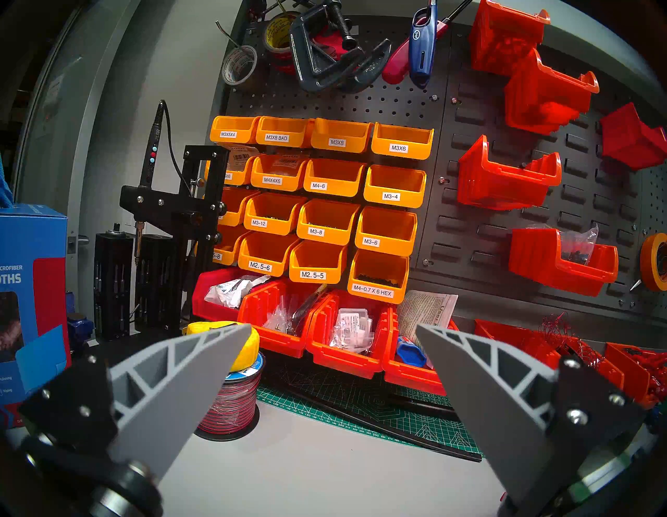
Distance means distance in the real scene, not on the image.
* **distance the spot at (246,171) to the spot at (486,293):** 0.49m
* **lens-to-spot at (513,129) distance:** 0.40m
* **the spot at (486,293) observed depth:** 0.44m
